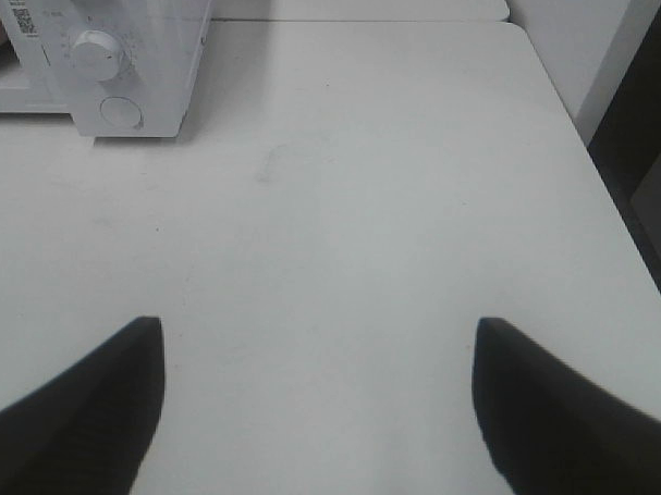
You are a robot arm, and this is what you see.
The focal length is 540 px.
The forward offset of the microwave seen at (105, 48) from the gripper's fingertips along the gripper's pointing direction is 35.1 cm.
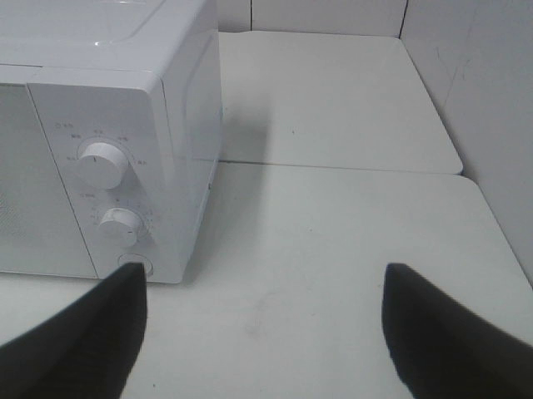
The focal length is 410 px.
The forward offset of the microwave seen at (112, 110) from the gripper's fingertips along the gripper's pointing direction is 22.1 cm.
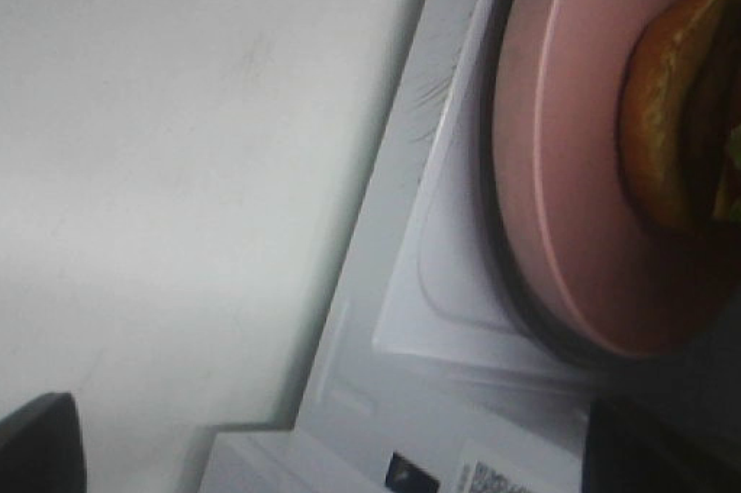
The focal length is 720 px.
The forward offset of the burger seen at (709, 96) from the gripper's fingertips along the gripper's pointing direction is 19.7 cm.
